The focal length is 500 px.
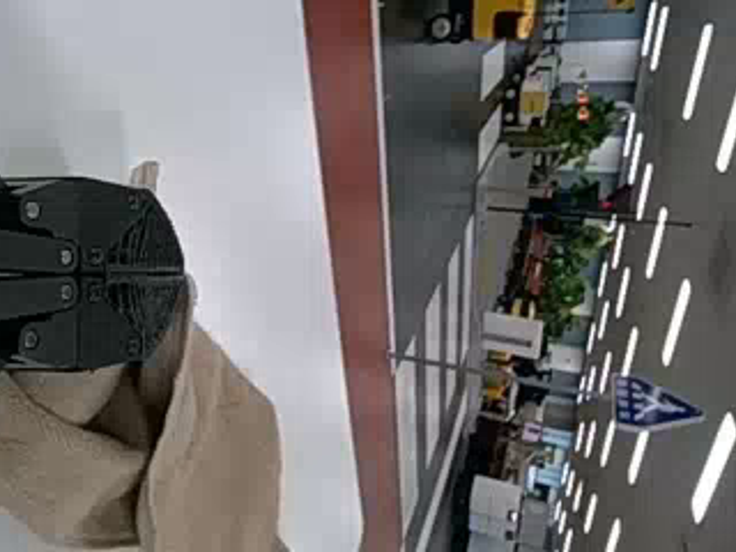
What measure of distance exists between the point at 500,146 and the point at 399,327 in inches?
206.31

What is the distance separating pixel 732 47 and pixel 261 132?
7.299m

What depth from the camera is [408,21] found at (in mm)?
3371

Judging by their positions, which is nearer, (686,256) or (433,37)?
(433,37)

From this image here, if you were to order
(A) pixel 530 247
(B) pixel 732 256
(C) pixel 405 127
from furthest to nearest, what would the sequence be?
(A) pixel 530 247 > (B) pixel 732 256 > (C) pixel 405 127

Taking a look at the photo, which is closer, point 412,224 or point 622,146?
point 412,224

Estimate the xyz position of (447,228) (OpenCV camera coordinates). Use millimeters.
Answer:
(850, -511, 5425)

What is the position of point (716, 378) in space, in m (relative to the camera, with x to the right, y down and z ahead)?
(3.413, 1.005, 4.975)

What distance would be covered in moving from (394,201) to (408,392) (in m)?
1.940

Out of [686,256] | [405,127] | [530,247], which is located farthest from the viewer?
[530,247]

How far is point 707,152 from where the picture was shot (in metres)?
6.301

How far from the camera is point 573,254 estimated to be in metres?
13.141

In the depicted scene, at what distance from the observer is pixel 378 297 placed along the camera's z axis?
347.5cm

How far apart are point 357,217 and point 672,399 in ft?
7.651

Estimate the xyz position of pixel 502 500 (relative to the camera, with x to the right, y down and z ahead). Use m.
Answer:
(2.170, 3.634, 8.126)

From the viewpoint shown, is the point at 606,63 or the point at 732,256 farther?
the point at 606,63

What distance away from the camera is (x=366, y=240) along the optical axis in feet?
10.191

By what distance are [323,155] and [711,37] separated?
274.64 inches

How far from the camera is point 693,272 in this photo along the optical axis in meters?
6.228

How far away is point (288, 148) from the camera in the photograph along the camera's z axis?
529 mm

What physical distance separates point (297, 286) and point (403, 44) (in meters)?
3.167

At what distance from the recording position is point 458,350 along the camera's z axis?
23.149 feet

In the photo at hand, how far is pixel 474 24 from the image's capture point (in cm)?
361.5
